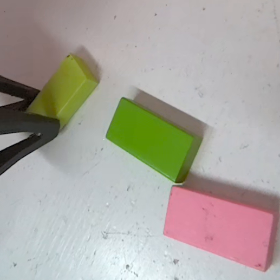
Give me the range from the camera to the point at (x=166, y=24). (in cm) 25.3 cm.
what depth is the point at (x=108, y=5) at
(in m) 0.281 m.
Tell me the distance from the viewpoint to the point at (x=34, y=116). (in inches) 10.5 in.
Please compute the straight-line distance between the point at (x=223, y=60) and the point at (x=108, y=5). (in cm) 10.7 cm.
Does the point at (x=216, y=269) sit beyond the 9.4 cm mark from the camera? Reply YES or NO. YES.
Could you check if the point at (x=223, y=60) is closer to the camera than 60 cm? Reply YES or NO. YES.
